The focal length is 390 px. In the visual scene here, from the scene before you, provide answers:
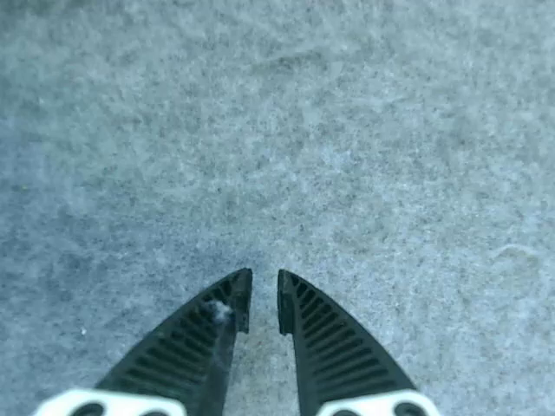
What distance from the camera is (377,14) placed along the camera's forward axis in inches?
7.19

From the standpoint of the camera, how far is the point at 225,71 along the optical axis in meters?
0.165

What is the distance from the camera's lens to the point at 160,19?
0.534ft

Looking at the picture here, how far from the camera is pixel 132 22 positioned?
160 mm

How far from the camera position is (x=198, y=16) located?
166mm

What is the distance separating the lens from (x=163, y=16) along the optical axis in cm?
16.3
